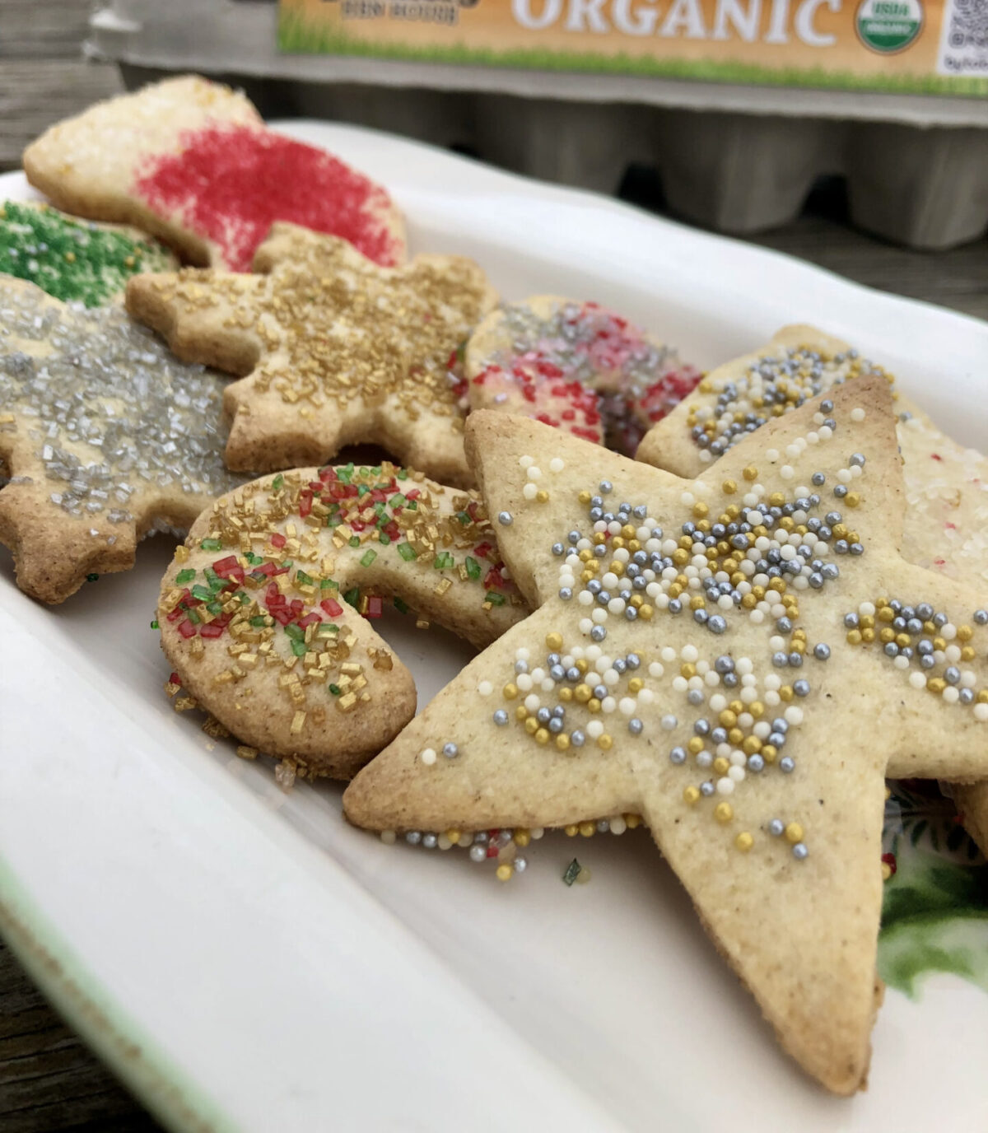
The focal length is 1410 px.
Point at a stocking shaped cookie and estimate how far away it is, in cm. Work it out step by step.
Location: (204, 174)
Edge pixels: (30, 144), (401, 219)
Size in the image = √((401 − 30)² + (219 − 144)²) = 379 px
Actual size ≈ 7.4 cm
Depth = focal length × actual size / size in the image = 1410 × 7.4 / 379 = 27.5 cm
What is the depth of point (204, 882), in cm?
18.8
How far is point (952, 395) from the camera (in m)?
0.255
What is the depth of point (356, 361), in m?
0.250
